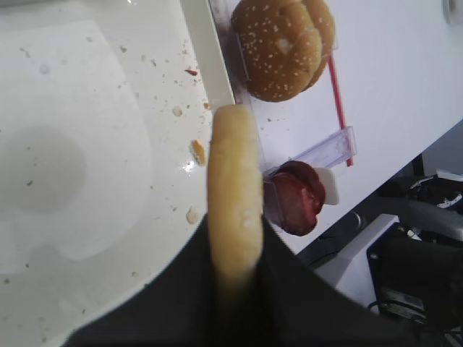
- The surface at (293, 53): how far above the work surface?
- ~7.8 cm
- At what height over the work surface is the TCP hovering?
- ~15.9 cm
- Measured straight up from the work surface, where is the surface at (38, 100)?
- ~0.0 cm
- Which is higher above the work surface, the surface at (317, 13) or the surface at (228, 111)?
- the surface at (228, 111)
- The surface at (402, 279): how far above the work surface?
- ~6.2 cm
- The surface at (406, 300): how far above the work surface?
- ~6.6 cm
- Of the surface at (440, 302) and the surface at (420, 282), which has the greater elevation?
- the surface at (440, 302)
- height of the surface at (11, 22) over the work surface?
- ~0.0 cm
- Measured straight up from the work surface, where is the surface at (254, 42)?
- ~4.9 cm
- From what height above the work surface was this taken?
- ~25.1 cm
